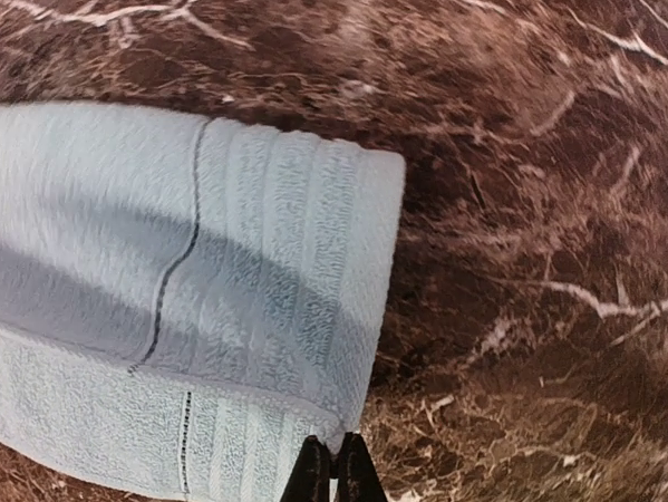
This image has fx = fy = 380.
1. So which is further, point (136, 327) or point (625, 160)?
point (625, 160)
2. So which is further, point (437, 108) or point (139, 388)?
point (437, 108)
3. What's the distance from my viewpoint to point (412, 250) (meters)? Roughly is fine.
0.16
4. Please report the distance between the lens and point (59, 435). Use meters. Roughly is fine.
0.13
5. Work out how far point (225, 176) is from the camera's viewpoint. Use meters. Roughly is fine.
0.14
